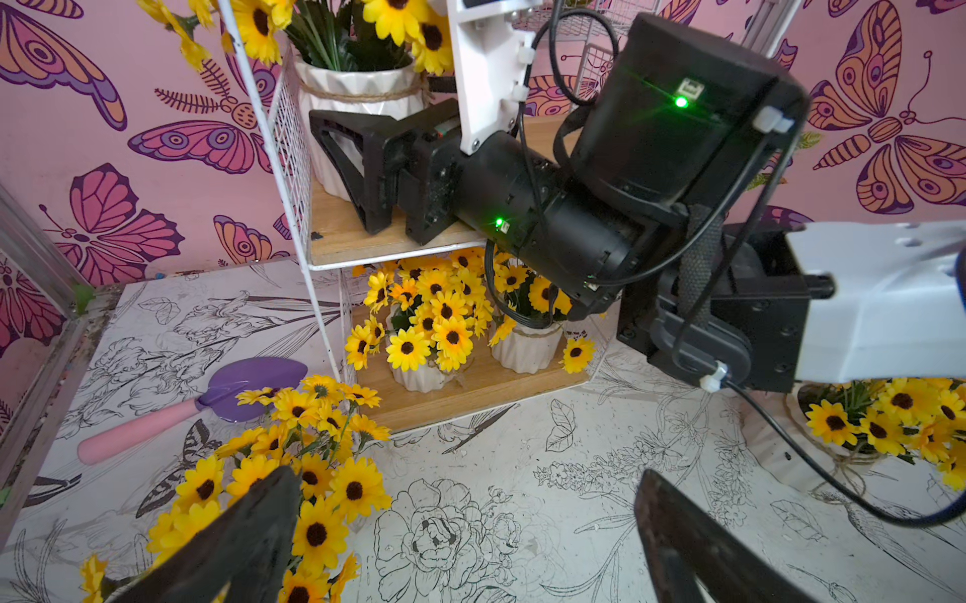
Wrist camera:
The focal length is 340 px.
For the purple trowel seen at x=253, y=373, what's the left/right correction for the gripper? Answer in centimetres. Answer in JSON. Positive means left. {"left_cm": 25.3}
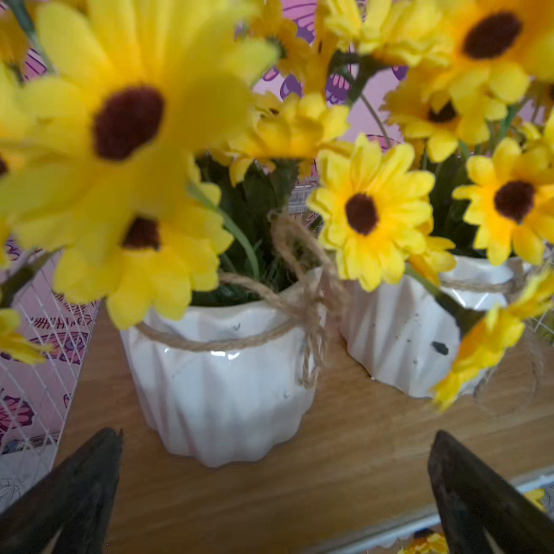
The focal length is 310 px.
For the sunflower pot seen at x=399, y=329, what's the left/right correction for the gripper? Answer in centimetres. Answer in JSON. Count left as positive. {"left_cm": -6.0}
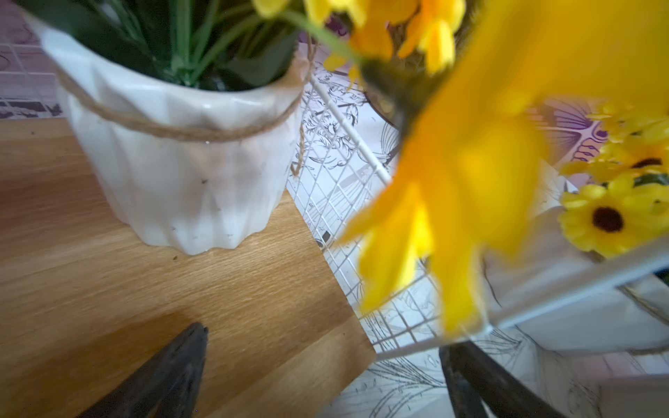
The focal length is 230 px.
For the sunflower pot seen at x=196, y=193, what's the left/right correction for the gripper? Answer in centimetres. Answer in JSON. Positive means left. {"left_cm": 4.8}
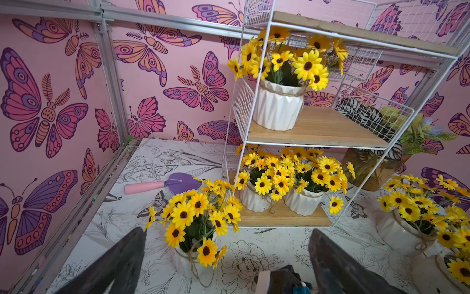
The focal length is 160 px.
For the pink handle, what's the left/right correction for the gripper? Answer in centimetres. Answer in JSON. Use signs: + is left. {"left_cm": 23.7}
